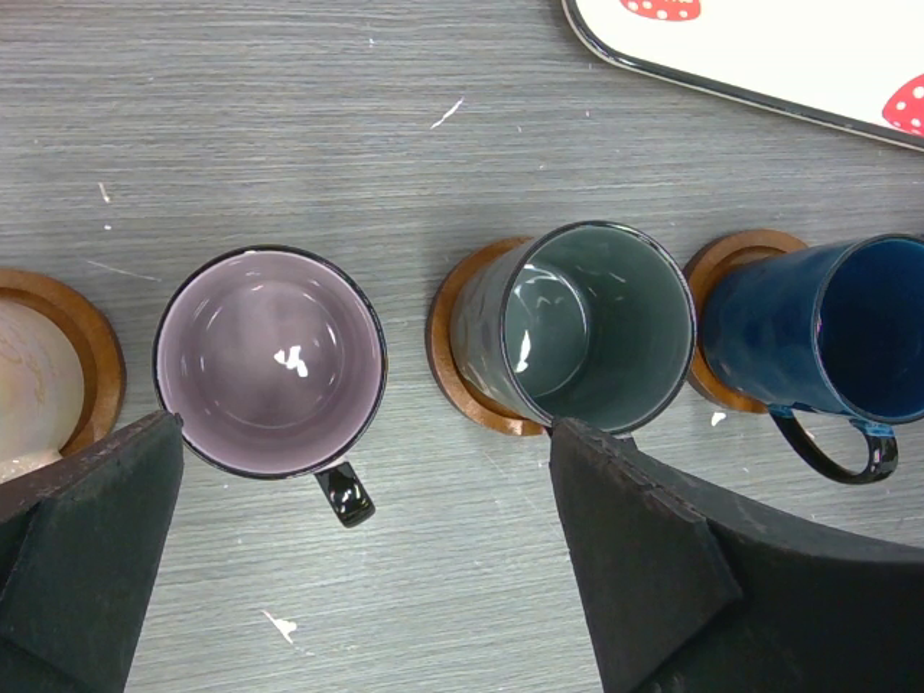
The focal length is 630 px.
(1) The lilac mug at (270, 352), left or right of the fingertips, and how much in mm? Tell me briefly.
Solution: Best guess: 51 mm left.
(2) The distance from the gripper fingertips to the coaster at (20, 288) is what in mm? Tell me briefly.
Solution: 229 mm in a straight line.
(3) Going 300 mm along the direction the fingers point: short of the navy cup at (836, 331) still?
Solution: No
(4) how far the grey-green cup at (572, 316) from gripper fingers
In mm, please. Tell me briefly.
Solution: Estimated at 227 mm.
(5) Could you work out how far sideways the hand has to go to line up with the navy cup at (836, 331) in mm? Tell me briefly.
Solution: It's 266 mm right.
